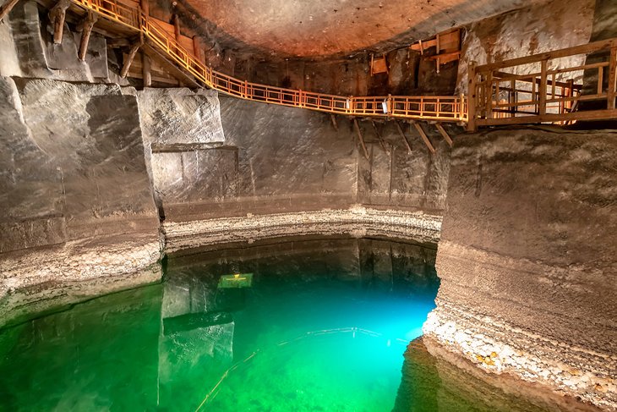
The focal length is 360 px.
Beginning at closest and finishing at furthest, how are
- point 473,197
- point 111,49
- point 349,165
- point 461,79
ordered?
point 473,197 → point 111,49 → point 461,79 → point 349,165

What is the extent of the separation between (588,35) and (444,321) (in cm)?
1024

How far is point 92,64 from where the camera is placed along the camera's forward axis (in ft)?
36.4

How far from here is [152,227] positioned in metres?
11.1

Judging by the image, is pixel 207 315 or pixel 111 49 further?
pixel 111 49

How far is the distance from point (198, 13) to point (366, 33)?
668cm

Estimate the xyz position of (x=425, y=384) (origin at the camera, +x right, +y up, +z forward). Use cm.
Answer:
(181, -275, 558)

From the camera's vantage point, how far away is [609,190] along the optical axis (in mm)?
4523

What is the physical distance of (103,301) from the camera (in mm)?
8750

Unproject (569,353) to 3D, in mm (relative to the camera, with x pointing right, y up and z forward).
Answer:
(3497, -1972, 4848)

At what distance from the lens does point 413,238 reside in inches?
573

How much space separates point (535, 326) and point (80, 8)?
12.1 metres

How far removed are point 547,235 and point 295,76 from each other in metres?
15.5

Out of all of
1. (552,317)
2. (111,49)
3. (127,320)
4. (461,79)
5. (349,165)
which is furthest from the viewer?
(349,165)

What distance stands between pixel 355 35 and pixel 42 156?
12.1 m

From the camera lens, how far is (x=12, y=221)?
8.70m

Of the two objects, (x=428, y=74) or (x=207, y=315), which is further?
(x=428, y=74)

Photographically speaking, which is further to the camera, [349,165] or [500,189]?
[349,165]

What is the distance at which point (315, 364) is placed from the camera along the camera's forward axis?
21.0 ft

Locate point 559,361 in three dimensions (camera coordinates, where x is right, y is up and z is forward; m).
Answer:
(3.42, -2.12, 4.93)

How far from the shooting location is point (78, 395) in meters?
5.59

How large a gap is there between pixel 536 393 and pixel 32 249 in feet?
35.8

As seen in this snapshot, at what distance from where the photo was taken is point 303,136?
15.9 meters
